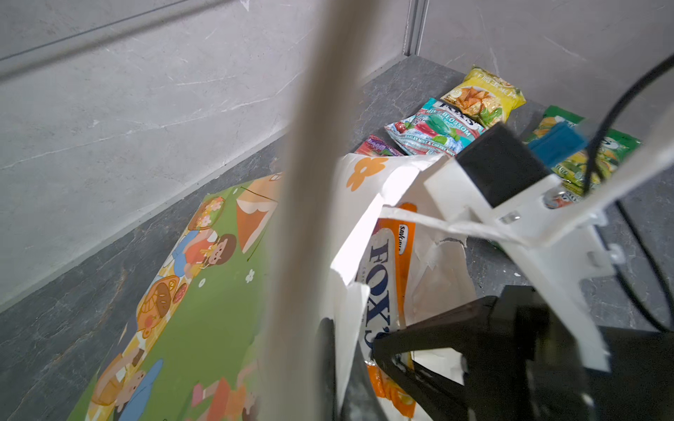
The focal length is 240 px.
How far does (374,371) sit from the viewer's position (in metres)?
0.164

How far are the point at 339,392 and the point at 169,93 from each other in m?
0.425

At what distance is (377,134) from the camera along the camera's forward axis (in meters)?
0.472

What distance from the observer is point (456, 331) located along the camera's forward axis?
0.115m

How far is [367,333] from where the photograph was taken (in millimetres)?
166

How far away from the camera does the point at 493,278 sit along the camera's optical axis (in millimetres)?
306

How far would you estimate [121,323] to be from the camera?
0.303m

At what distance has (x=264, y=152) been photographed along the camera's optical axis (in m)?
0.463

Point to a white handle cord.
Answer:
[411, 218]

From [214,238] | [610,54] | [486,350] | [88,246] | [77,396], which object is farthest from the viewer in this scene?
[610,54]

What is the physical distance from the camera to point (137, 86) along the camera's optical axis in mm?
319

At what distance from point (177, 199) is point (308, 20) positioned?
1.257 feet

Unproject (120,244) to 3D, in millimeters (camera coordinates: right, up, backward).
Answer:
(-336, -65, -366)

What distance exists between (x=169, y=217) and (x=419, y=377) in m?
0.415

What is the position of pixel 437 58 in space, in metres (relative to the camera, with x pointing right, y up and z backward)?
(0.278, 0.367, -0.654)

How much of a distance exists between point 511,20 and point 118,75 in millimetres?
716

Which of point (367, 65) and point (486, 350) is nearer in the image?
point (486, 350)

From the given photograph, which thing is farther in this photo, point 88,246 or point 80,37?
point 88,246
